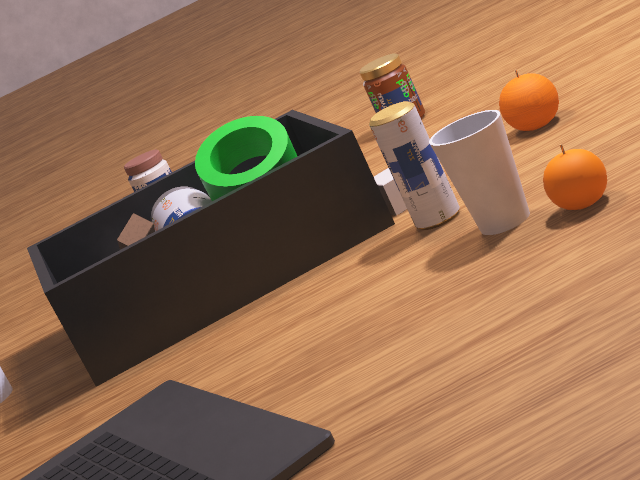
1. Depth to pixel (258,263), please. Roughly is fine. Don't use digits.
One hundred fifty-one centimetres.
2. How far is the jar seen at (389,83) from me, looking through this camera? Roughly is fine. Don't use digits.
One hundred eighty-nine centimetres.
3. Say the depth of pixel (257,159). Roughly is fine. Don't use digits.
One hundred seventy-five centimetres.
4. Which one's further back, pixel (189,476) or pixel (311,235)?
Pixel (311,235).
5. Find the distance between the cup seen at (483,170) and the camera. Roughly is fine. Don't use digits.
One hundred thirty-four centimetres.
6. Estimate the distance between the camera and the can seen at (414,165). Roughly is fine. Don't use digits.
One hundred forty-five centimetres.
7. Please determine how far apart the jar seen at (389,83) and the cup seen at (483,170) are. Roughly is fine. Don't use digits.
Fifty-seven centimetres.
